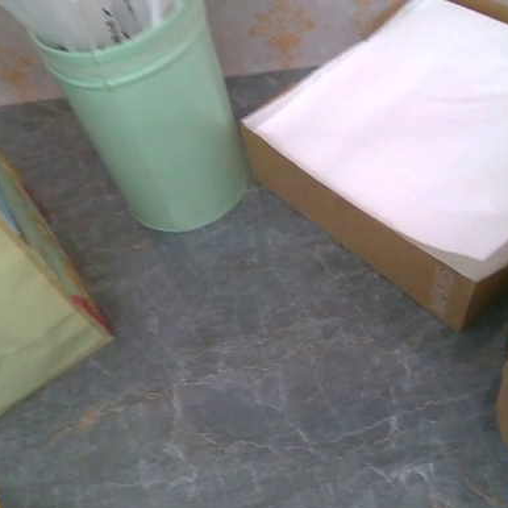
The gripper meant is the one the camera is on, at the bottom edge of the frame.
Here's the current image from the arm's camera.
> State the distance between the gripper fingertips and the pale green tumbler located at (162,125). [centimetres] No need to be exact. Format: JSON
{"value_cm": 28}
